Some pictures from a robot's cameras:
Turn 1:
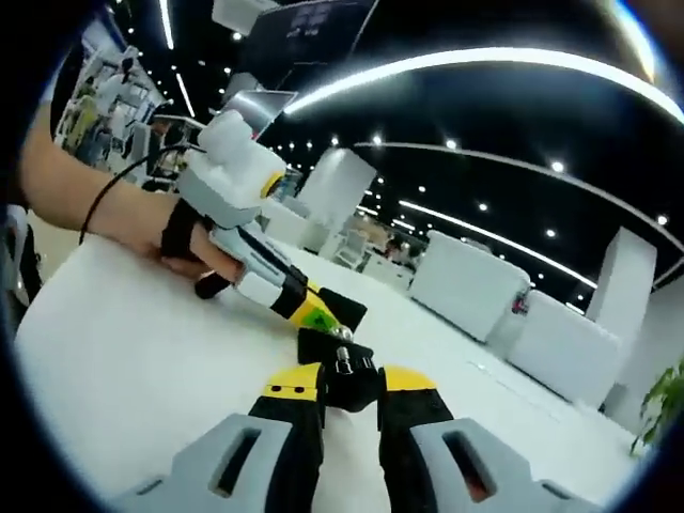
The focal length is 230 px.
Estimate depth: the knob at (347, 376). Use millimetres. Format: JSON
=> {"value_mm": 108}
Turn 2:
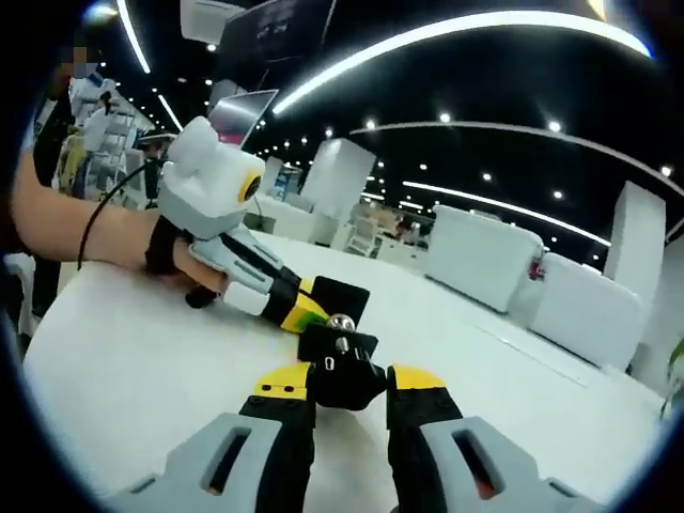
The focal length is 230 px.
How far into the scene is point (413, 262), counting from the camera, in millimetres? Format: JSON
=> {"value_mm": 2586}
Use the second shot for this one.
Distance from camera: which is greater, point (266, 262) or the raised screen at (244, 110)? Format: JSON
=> {"value": "raised screen at (244, 110)"}
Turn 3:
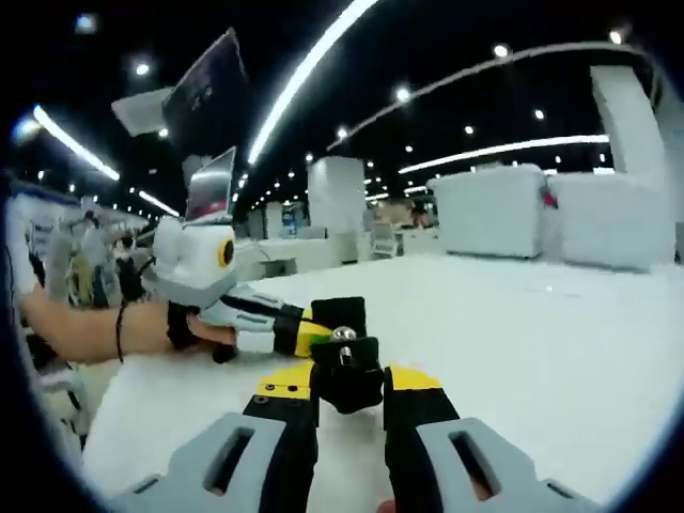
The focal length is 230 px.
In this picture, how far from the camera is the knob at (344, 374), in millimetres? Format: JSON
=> {"value_mm": 107}
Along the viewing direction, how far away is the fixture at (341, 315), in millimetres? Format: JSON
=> {"value_mm": 203}
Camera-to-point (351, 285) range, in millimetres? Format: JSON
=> {"value_mm": 465}
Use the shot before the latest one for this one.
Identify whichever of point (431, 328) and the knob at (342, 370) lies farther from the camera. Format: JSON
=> {"value": "point (431, 328)"}
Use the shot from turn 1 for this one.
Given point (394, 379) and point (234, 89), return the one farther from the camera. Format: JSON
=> {"value": "point (234, 89)"}
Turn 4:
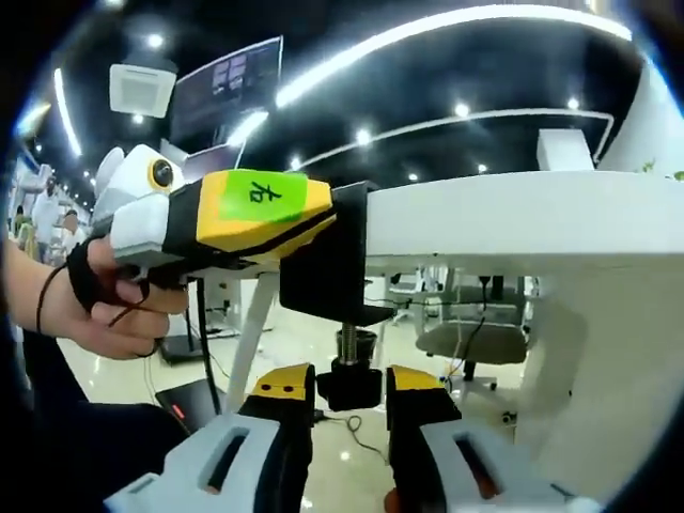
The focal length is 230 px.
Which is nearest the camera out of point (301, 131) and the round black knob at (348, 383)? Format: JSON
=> {"value": "round black knob at (348, 383)"}
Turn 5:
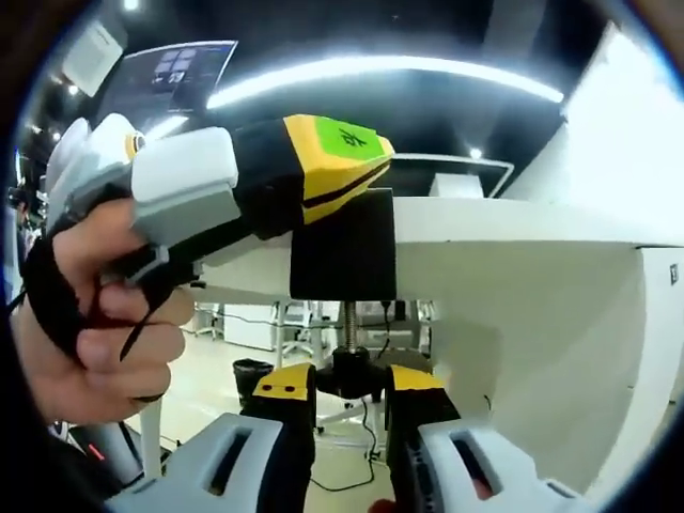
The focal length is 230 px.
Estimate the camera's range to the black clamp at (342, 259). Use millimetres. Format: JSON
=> {"value_mm": 101}
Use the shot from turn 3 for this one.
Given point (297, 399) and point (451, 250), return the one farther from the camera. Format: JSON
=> {"value": "point (451, 250)"}
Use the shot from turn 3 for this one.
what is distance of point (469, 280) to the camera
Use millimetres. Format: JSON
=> {"value_mm": 423}
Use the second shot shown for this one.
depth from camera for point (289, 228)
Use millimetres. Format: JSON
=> {"value_mm": 2081}
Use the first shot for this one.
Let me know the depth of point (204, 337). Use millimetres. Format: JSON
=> {"value_mm": 117}
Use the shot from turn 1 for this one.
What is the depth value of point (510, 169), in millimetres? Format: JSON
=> {"value_mm": 2680}
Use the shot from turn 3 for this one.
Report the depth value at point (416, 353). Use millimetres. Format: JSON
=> {"value_mm": 191}
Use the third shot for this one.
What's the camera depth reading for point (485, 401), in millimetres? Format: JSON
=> {"value_mm": 111}
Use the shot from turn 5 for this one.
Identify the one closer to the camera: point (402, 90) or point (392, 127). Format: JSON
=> {"value": "point (402, 90)"}
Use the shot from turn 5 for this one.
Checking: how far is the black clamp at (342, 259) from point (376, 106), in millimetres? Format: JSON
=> {"value_mm": 2917}
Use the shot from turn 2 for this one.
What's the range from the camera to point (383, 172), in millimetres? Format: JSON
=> {"value_mm": 5191}
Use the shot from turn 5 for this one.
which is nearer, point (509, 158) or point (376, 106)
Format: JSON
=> {"value": "point (376, 106)"}
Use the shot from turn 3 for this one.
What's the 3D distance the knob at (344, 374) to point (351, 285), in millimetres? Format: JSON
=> {"value_mm": 358}
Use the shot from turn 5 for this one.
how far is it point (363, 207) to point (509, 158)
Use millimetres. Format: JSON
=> {"value_mm": 4038}
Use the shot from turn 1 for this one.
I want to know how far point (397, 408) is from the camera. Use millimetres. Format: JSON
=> {"value_mm": 65}
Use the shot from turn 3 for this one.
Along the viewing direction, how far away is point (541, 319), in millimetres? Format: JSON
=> {"value_mm": 202}
